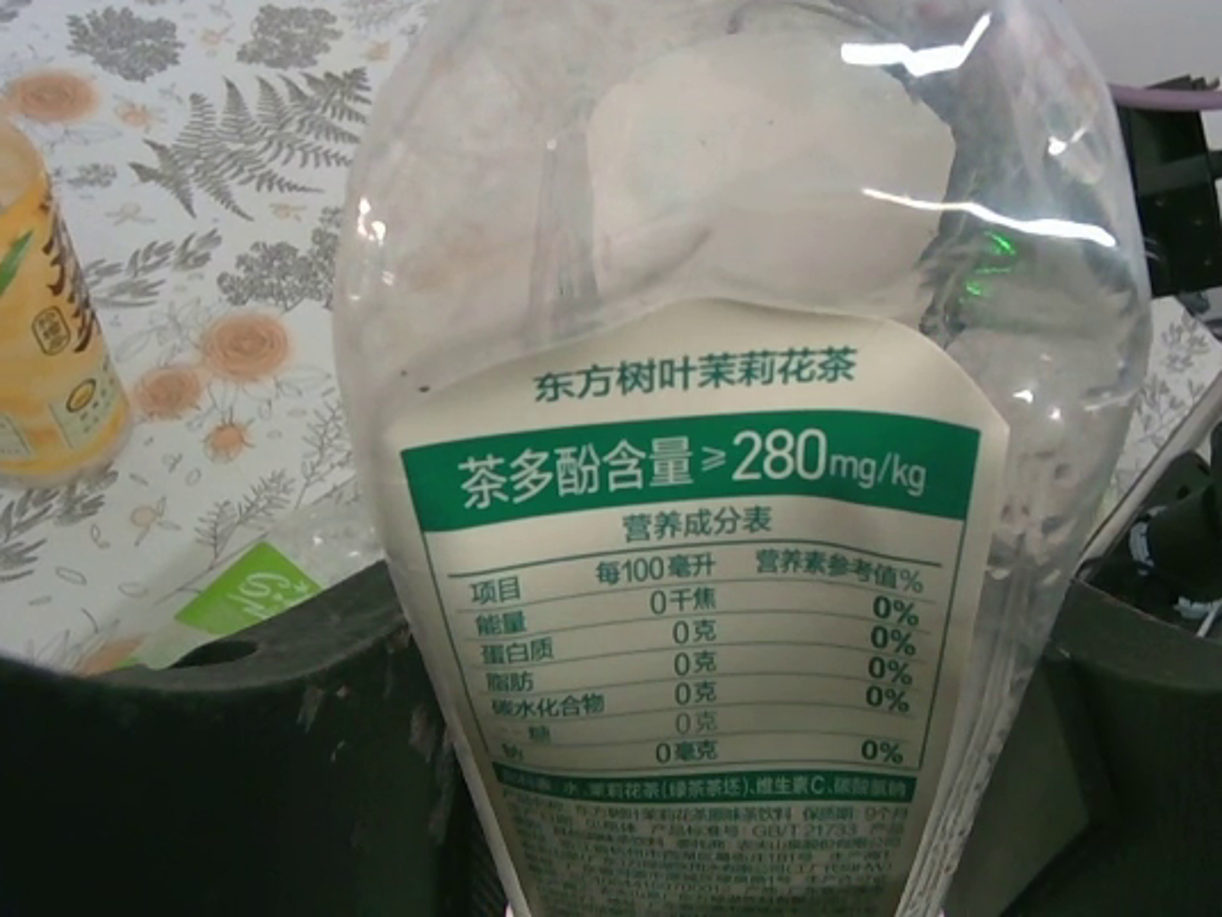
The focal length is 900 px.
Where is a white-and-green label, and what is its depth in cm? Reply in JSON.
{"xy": [701, 528], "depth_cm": 6.9}
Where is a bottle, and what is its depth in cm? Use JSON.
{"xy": [742, 318], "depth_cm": 6.3}
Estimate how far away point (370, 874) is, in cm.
6.9
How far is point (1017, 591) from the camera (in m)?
0.076
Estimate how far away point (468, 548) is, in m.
0.068
